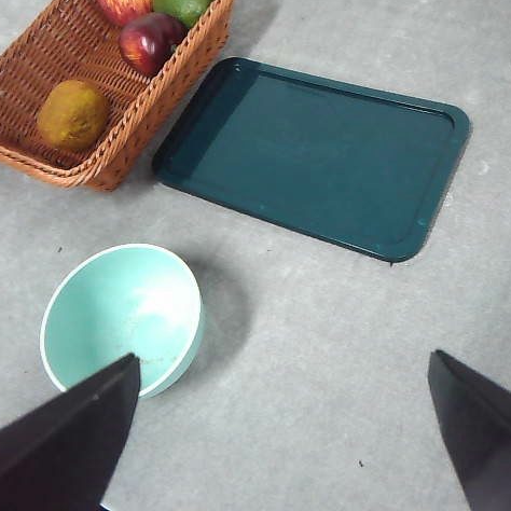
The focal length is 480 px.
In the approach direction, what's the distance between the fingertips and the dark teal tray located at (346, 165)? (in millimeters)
Looks like 328 mm.
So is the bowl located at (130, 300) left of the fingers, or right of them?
That's left.
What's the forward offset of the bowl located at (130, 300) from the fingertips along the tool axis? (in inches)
Around 10 in forward.
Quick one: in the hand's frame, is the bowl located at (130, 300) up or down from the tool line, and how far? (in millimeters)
You'd move 115 mm down.
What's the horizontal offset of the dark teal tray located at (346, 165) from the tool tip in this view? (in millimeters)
From here, 55 mm to the right.
